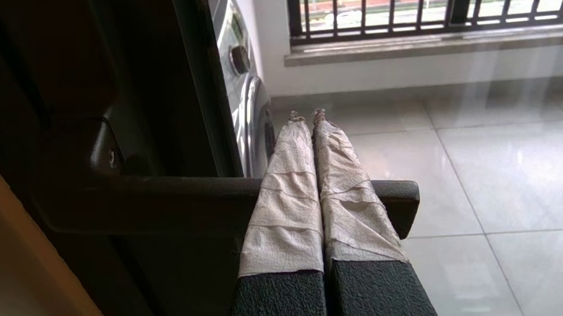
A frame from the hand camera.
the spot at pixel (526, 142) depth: 1.6 m
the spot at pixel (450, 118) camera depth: 1.8 m
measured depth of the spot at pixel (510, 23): 1.8 m
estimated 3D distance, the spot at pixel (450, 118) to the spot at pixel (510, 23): 0.5 m
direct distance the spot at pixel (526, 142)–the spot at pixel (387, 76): 0.6 m
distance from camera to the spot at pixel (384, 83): 1.8 m
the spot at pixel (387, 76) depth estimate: 1.8 m
